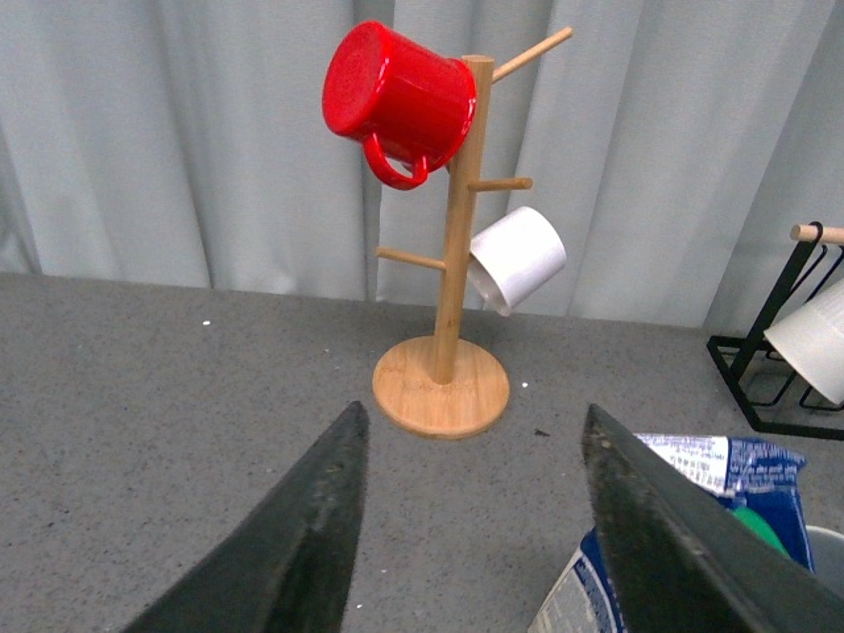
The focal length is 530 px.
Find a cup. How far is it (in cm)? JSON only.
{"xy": [402, 99], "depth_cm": 29.6}
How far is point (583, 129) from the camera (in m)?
0.49
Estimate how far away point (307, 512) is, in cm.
7.0
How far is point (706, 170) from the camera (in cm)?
51.1
